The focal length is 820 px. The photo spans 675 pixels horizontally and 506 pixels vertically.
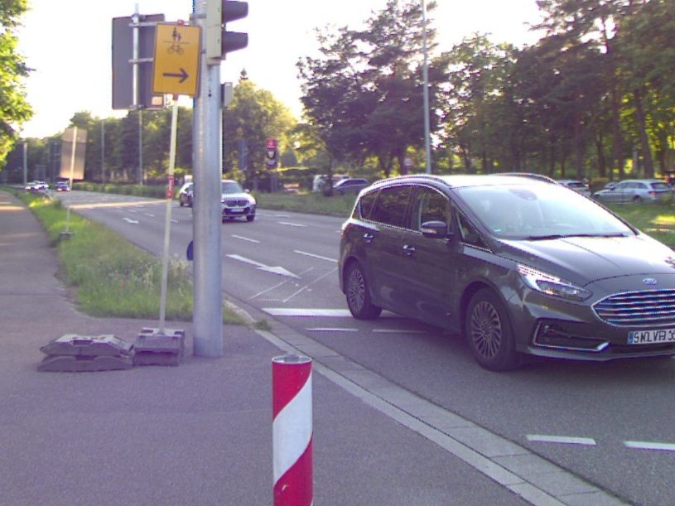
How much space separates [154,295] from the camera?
34.1 ft

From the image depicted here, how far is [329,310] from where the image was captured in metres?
10.3

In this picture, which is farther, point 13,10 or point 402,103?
point 402,103

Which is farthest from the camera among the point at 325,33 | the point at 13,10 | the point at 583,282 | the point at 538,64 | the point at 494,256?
the point at 538,64

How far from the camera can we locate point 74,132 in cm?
2028

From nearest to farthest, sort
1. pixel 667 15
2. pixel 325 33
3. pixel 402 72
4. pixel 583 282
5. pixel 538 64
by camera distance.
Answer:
pixel 583 282
pixel 667 15
pixel 325 33
pixel 402 72
pixel 538 64

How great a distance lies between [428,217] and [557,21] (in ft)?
215

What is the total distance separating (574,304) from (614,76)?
191ft

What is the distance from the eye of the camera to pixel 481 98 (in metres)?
75.9

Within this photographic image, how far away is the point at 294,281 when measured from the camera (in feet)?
43.5

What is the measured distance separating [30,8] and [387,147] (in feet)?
101

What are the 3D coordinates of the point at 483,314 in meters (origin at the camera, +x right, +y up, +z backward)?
(1.22, -0.49, -7.34)

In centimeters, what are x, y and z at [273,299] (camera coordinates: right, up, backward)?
(-89, -61, -1136)

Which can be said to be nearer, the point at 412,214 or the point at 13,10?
the point at 412,214

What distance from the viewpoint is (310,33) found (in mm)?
58274

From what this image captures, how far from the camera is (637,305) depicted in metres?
6.77

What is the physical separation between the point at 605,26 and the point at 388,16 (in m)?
16.1

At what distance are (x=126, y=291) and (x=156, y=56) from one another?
4.43 meters

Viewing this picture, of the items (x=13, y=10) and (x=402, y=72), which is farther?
(x=402, y=72)

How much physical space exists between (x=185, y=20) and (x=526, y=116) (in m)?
67.6

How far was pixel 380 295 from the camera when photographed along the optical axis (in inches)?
366

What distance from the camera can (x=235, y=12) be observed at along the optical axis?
282 inches

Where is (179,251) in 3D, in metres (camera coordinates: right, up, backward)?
(-3.78, 0.03, -19.38)
